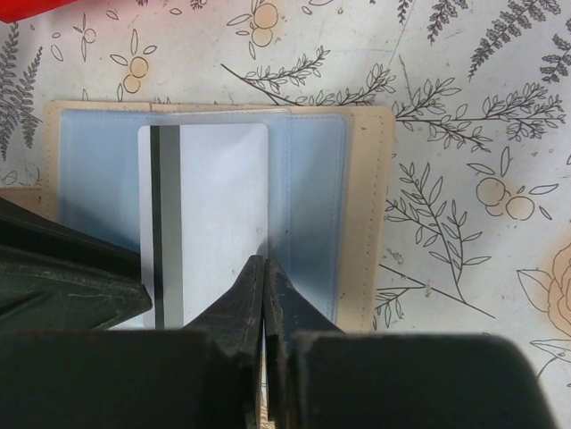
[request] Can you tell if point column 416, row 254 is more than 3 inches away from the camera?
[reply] Yes
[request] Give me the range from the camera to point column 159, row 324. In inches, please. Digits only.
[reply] 7
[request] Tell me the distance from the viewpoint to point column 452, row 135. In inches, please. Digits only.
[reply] 5
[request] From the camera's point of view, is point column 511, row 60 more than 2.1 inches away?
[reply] Yes
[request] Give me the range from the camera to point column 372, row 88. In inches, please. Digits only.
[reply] 6
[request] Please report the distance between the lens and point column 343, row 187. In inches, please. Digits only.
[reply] 6
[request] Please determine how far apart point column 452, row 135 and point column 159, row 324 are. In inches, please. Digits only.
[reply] 6
